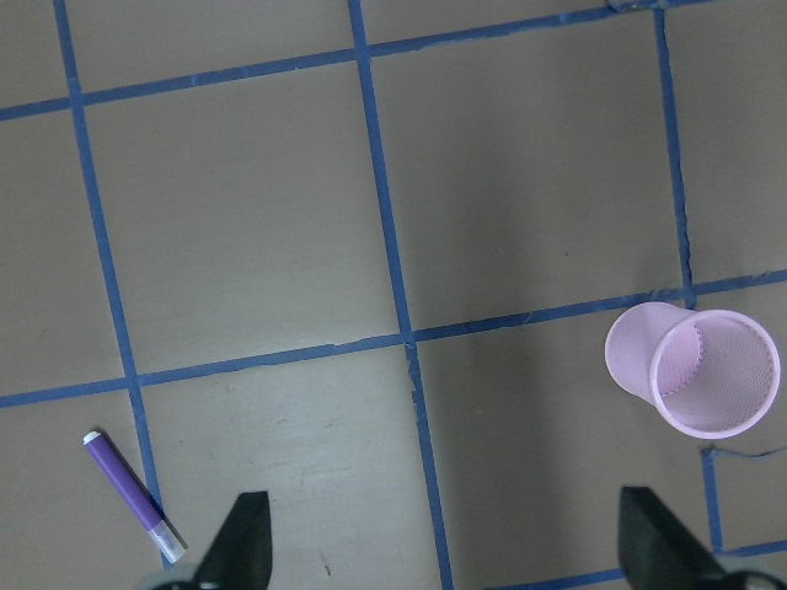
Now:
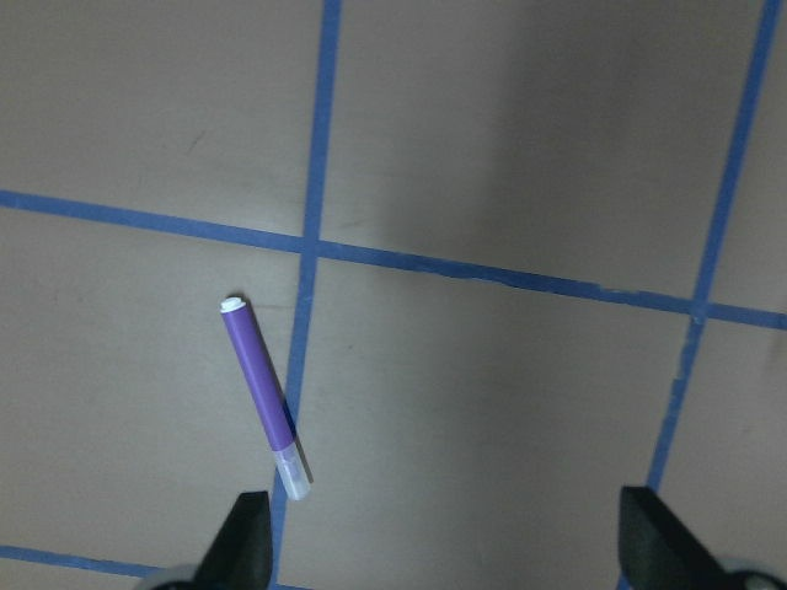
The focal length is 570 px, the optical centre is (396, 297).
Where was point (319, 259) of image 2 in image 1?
[141, 388]
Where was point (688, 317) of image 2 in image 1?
[402, 346]
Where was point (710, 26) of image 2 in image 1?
[333, 162]
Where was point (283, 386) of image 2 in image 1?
[145, 483]
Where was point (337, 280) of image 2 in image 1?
[157, 398]
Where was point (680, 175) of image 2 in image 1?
[354, 256]
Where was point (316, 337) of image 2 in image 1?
[156, 441]
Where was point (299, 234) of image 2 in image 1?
[122, 375]
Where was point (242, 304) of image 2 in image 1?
[98, 434]
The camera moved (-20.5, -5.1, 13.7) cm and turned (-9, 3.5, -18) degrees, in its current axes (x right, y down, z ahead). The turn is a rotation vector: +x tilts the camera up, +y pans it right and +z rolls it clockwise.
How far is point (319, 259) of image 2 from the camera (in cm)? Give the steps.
Match in image 1: (141, 388)
Lens distortion: small
Without the rotation = (141, 388) rotated by (9, -3.5, 18) degrees = (97, 210)
Disparity in x = 97 - 319 = -222 px
Pixels from centre = 97 - 396 = -299 px
Depth = (focal length × move right - pixels from centre × move ahead) / disparity = (570 × (-20.5) - (-299) × 13.7) / (-222) = (-11685 - (-4096.3)) / (-222) = -7588.7 / (-222) = 34.2 cm
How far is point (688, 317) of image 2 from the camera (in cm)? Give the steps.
Match in image 1: (402, 346)
Lens distortion: small
Without the rotation = (402, 346) rotated by (9, -3.5, 18) degrees = (366, 252)
Disparity in x = 366 - 688 = -322 px
Pixels from centre = 366 - 396 = -30 px
Depth = (focal length × move right - pixels from centre × move ahead) / disparity = (570 × (-20.5) - (-30) × 13.7) / (-322) = (-11685 - (-411)) / (-322) = -11274 / (-322) = 35.0 cm
